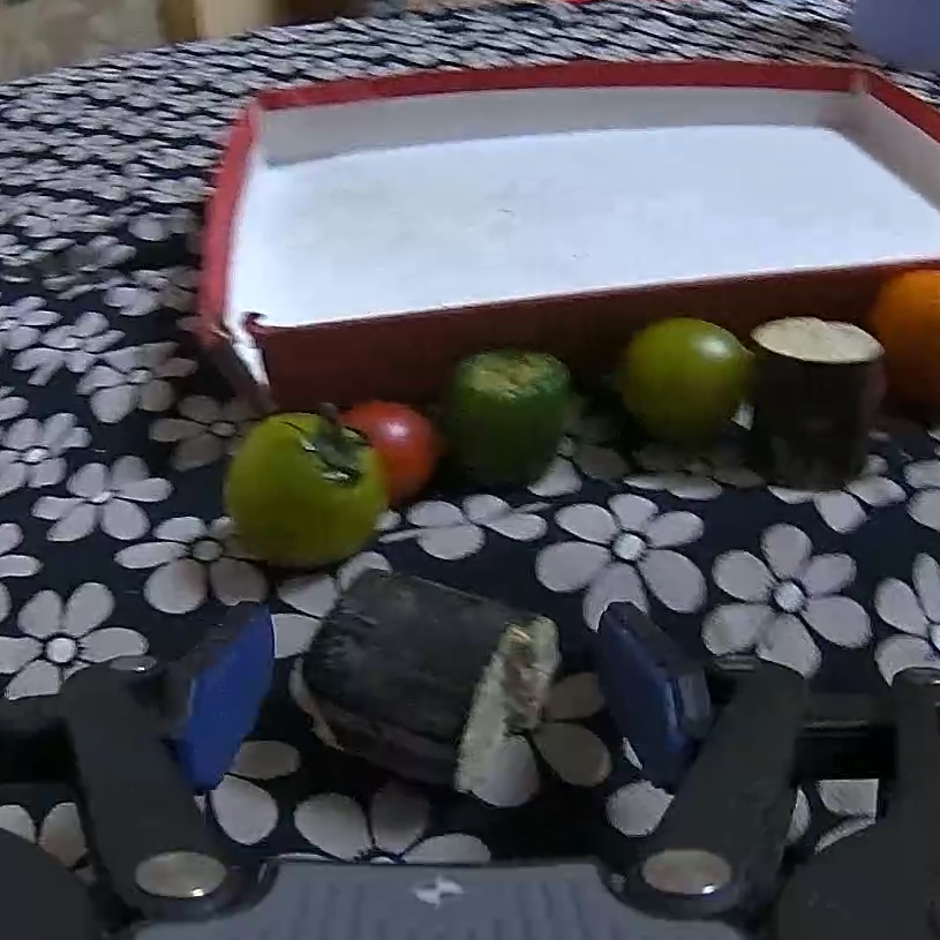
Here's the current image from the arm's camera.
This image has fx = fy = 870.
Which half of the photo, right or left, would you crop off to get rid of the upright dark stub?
Right.
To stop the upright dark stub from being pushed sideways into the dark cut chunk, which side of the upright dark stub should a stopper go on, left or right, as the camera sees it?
Left.
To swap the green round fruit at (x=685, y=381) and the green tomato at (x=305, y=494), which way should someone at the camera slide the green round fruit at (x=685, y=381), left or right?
Left.
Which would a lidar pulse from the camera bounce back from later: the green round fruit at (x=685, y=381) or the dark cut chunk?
The green round fruit.
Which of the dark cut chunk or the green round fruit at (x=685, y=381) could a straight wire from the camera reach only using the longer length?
The green round fruit.
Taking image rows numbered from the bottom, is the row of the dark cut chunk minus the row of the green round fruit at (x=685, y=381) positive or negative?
Negative.
